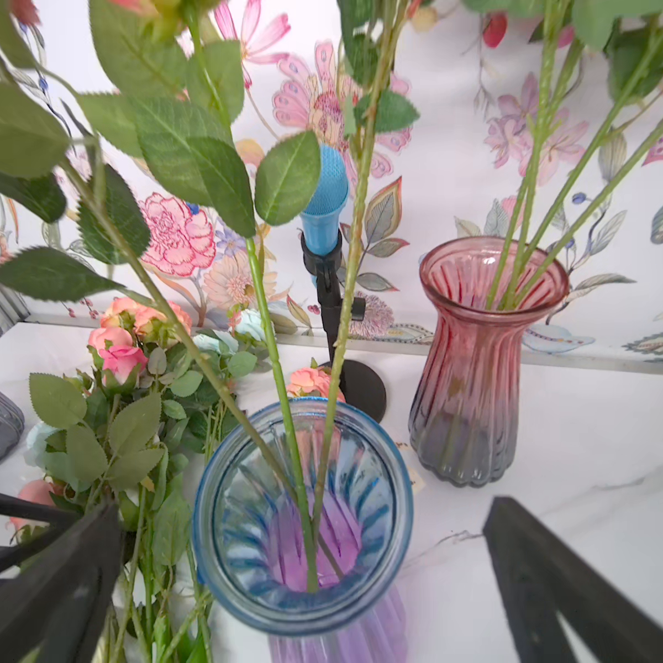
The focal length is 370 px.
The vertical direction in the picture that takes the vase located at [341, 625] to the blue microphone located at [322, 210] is up.
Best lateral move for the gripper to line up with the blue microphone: right.
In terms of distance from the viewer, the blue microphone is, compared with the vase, farther.
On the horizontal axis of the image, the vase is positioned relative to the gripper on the right.
